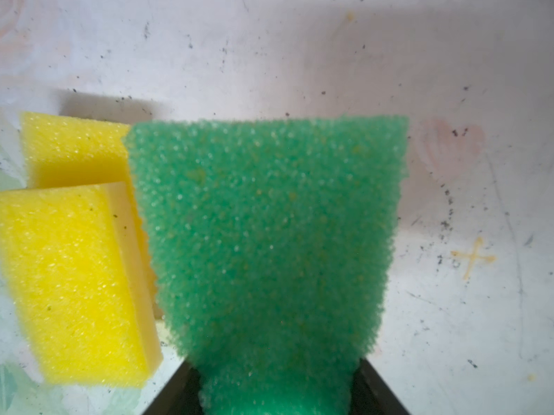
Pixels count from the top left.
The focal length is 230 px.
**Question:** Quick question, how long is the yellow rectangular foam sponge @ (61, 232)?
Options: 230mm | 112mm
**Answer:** 112mm

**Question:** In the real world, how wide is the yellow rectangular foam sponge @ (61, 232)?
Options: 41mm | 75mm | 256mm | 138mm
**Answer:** 75mm

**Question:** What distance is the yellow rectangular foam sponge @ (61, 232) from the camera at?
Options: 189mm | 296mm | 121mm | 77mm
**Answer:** 121mm

